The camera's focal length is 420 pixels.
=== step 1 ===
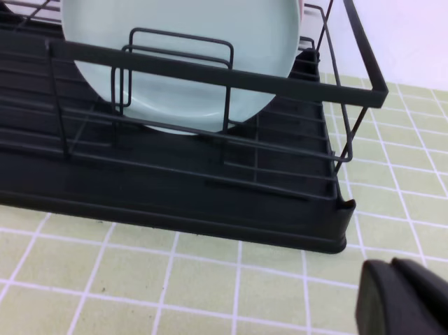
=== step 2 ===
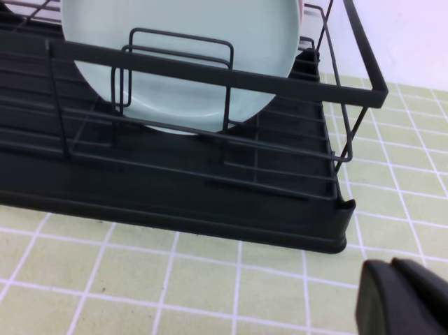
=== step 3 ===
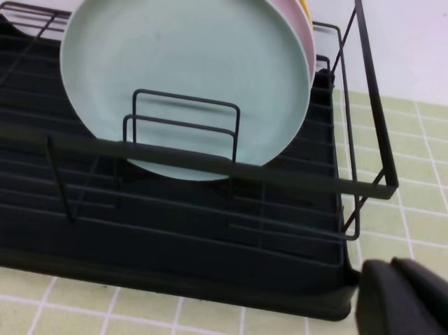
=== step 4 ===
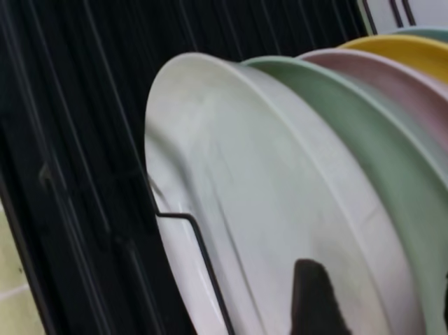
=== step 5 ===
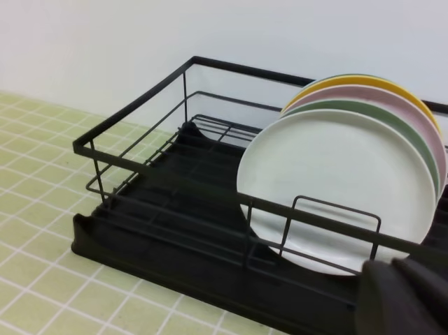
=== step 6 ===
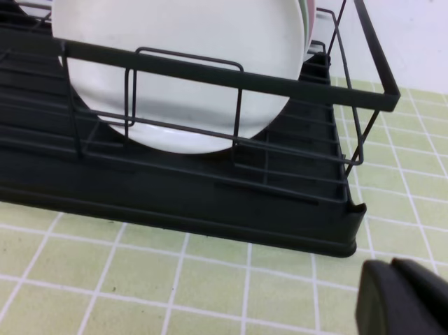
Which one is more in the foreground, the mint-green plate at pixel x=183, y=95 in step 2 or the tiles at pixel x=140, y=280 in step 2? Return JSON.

{"value": "tiles"}

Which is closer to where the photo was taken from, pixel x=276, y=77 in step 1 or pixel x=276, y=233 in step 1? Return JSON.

{"value": "pixel x=276, y=77 in step 1"}

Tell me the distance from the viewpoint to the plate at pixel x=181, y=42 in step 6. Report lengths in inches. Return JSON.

{"value_in": 13.3}

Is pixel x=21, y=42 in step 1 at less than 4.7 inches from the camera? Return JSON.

{"value": false}

